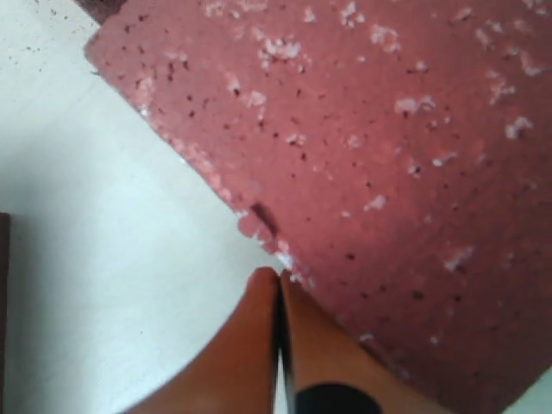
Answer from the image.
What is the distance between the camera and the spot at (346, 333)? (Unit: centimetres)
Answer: 8.3 cm
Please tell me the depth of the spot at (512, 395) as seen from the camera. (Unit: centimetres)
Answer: 8.5 cm
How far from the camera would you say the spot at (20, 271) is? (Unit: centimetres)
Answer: 15.1 cm
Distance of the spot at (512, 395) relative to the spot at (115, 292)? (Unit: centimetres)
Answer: 11.8 cm
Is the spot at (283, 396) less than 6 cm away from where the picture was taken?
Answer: No
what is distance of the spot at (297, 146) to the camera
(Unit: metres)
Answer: 0.090 m
